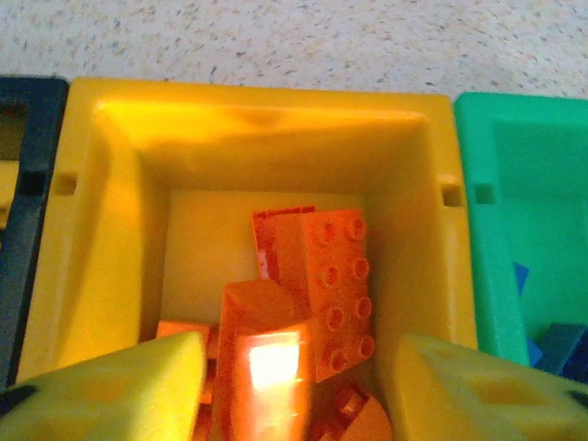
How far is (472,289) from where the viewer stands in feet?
0.329

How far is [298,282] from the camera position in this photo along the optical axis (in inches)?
5.50

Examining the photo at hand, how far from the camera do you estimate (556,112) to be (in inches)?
4.50

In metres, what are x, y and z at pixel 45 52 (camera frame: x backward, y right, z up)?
(-0.196, -0.138, 0.093)

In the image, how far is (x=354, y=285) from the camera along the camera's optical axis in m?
0.143

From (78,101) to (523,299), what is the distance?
0.205m

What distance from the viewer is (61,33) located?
199mm

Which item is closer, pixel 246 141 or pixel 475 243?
pixel 475 243

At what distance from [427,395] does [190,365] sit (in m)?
0.054

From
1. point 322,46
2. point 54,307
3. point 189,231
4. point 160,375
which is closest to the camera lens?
point 160,375

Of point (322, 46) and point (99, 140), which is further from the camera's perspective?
point (322, 46)

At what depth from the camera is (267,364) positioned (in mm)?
106

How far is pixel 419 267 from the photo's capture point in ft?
0.376

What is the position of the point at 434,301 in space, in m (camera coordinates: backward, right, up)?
(-0.105, 0.041, -0.024)

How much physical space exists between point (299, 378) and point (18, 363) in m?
0.075

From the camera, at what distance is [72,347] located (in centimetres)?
9.5

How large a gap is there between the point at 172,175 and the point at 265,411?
10.4cm
